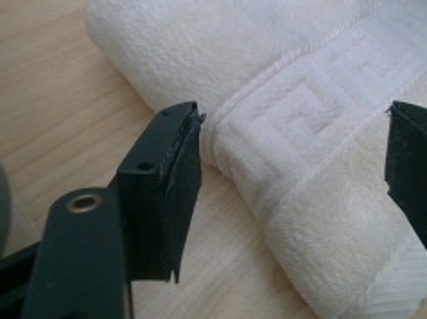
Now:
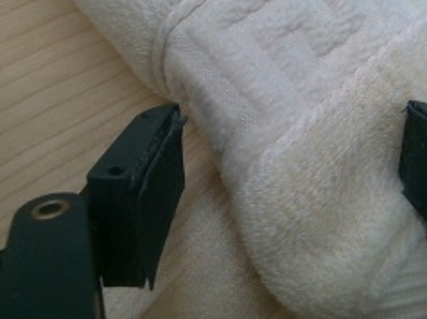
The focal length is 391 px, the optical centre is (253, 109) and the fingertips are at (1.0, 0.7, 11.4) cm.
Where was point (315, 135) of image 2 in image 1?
[315, 186]
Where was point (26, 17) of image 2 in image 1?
[102, 107]
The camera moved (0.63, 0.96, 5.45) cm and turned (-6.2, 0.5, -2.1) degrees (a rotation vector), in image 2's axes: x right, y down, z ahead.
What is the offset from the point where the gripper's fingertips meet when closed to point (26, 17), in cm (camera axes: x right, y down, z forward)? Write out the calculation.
Same point in image 1: (102, 107)
Lens distortion: small
With the camera's turn undone = (102, 107) rotated by (6.2, -0.5, 2.1) degrees = (98, 59)
Parallax in x = 98 - 26 = 72 px
Pixels from centre = 98 - 253 = -155 px
Depth = (focal length · move right - pixels from centre · move ahead) / parallax = (391 · 0.63 - (-155) · 5.45) / 72 = (246.33 - (-844.75)) / 72 = 1091.08 / 72 = 15.2 cm
Right of the camera = (x - centre x) · depth / focal length = (26 - 253) · 15.2 / 391 = -8.8 cm
Down from the camera = (y - centre y) · depth / focal length = (17 - 109) · 15.2 / 391 = -3.6 cm
Offset = (right, down, depth) - fingertips = (-8.8, -3.6, 15.2) - (1.0, 0.7, 11.4) = (-9.8, -4.3, 3.8) cm
If I closed now, would that point be between the fingertips? no
